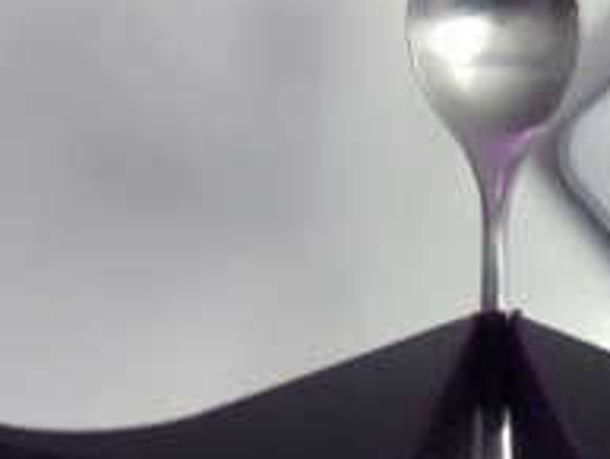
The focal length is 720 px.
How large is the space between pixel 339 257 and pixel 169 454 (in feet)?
0.563

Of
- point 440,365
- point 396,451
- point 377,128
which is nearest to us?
point 396,451

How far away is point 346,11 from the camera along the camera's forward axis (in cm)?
22.1

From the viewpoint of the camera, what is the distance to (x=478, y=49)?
9.9 cm

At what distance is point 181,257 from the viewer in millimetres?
232

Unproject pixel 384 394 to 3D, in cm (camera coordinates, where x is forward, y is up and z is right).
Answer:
(7.1, -1.7, 0.7)

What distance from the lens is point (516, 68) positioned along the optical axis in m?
0.098

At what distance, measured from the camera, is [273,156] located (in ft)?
0.742

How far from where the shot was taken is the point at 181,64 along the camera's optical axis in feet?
0.756

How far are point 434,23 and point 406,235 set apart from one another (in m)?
0.125

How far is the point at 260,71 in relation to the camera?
8.90 inches

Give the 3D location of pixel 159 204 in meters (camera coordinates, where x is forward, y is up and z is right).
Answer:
(0.233, 0.007, -0.048)

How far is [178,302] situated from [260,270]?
3.0 centimetres

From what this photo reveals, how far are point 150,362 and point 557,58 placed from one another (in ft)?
0.588

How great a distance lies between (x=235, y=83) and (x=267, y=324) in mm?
76

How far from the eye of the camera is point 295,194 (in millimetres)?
225

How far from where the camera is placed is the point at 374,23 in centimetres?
22.0

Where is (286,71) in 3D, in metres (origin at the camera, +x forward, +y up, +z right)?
(0.225, 0.049, -0.007)

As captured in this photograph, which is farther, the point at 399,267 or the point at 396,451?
the point at 399,267

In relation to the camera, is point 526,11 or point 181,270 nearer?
point 526,11

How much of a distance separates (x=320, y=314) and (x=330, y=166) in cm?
4.6

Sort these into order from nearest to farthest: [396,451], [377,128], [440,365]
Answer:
[396,451], [440,365], [377,128]

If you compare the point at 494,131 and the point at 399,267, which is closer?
the point at 494,131
